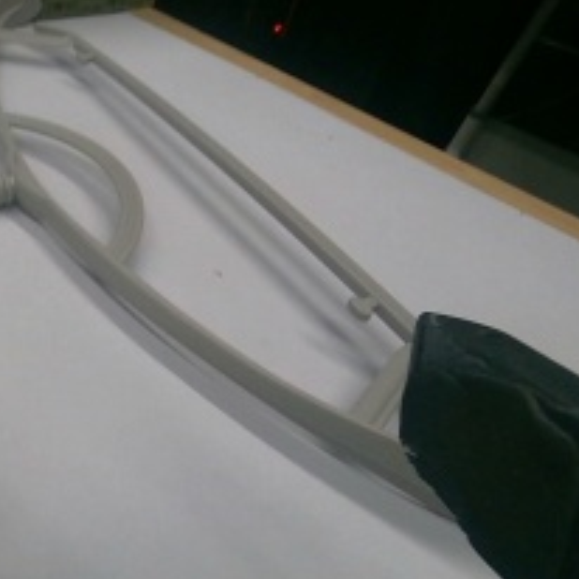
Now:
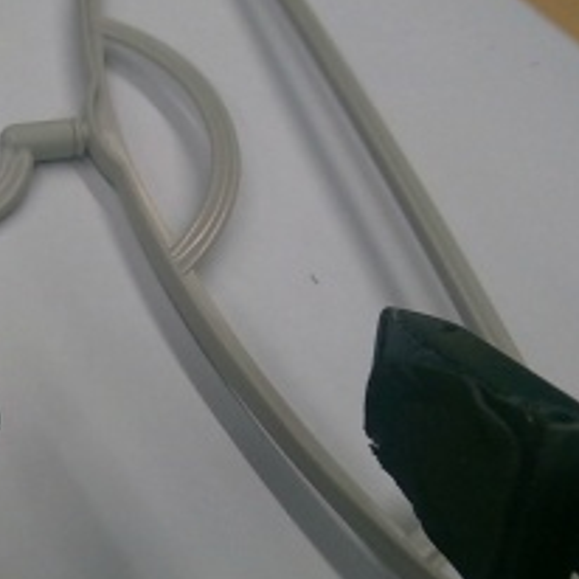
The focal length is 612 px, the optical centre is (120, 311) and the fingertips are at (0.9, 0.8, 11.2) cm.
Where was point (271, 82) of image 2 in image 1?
[148, 151]
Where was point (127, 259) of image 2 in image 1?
[67, 267]
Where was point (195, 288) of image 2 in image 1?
[131, 274]
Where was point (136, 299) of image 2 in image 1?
[82, 292]
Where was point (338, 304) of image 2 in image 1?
[244, 290]
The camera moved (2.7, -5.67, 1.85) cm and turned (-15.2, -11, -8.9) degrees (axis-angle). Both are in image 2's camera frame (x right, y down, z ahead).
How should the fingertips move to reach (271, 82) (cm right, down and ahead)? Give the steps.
Match in image 1: (148, 151)
Lens distortion: small
Corrected for the turn = (148, 151) rotated by (15.2, 11, 8.9) degrees = (322, -32)
Parallax in y = -32 − 82 = -114 px
Pixels from centre = -32 − 311 = -343 px
Depth = (focal length × move down − pixels from centre × move ahead) ÷ parallax = (612 × (-5.67) − (-343) × 1.85) ÷ (-114) = (-3470.04 − (-634.55)) ÷ (-114) = -2835.49 ÷ (-114) = 24.9 cm
Right of the camera = (x − centre x) × depth ÷ focal length = (271 − 120) × 24.9 ÷ 612 = 6.1 cm
Down from the camera = (y − centre y) × depth ÷ focal length = (82 − 311) × 24.9 ÷ 612 = -9.3 cm
Offset = (right, down, depth) − fingertips = (6.1, -9.3, 24.9) − (0.9, 0.8, 11.2) = (5.2, -10.1, 13.7) cm
Is that point where the fingertips would close? no
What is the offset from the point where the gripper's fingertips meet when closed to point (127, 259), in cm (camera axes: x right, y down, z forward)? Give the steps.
Match in image 1: (67, 267)
Lens distortion: small
Corrected for the turn = (67, 267) rotated by (15.2, 11, 8.9) degrees = (207, 97)
Parallax in y = 97 − 259 = -162 px
Pixels from centre = 97 − 311 = -214 px
Depth = (focal length × move down − pixels from centre × move ahead) ÷ parallax = (612 × (-5.67) − (-214) × 1.85) ÷ (-162) = (-3470.04 − (-395.9)) ÷ (-162) = -3074.14 ÷ (-162) = 19.0 cm
Right of the camera = (x − centre x) × depth ÷ focal length = (127 − 120) × 19.0 ÷ 612 = 0.2 cm
Down from the camera = (y − centre y) × depth ÷ focal length = (259 − 311) × 19.0 ÷ 612 = -1.6 cm
Offset = (right, down, depth) − fingertips = (0.2, -1.6, 19.0) − (0.9, 0.8, 11.2) = (-0.7, -2.4, 7.8) cm
Is that point where the fingertips would close? no
